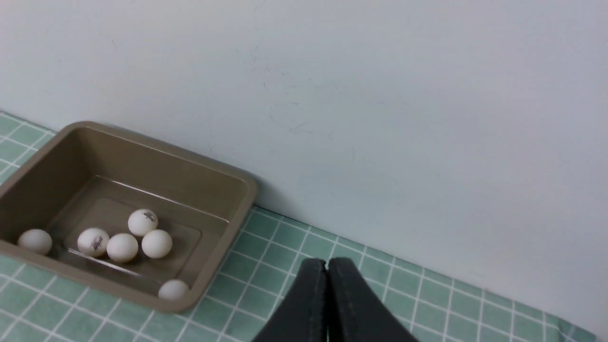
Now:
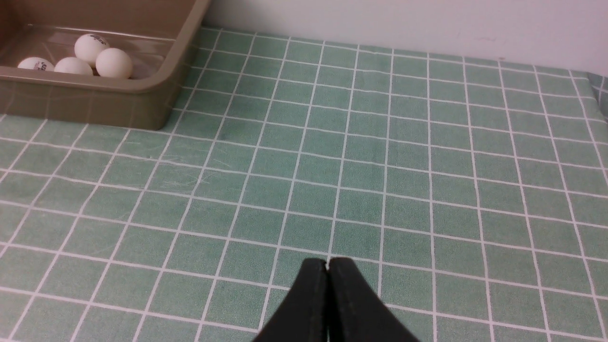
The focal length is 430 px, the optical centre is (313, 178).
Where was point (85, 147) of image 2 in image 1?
[117, 320]
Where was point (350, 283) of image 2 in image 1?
on the gripper
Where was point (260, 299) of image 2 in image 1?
out of view
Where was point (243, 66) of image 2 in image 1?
[263, 253]
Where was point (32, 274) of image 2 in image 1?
out of view
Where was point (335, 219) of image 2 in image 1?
out of view
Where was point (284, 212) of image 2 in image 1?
out of view
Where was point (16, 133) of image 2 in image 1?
[66, 294]
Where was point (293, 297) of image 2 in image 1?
on the gripper
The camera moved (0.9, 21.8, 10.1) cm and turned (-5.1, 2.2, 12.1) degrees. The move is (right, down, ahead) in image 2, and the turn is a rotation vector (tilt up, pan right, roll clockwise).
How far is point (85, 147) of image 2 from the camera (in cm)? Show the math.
In image 1: (117, 320)
Lens distortion: small
Corrected for the turn = (117, 320) rotated by (5.1, -2.2, -12.1) degrees = (133, 320)
Disparity in y = 320 - 147 = 173 px
Pixels from centre = 320 - 178 = 142 px
Depth = (focal length * move down - pixels from centre * move ahead) / disparity = (430 * 21.8 - 142 * 10.1) / 173 = (9374 - 1434.2) / 173 = 7939.8 / 173 = 45.9 cm
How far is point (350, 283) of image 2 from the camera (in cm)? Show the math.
In image 1: it moves with the camera, so can't triangulate
Depth ~ 9.8 cm
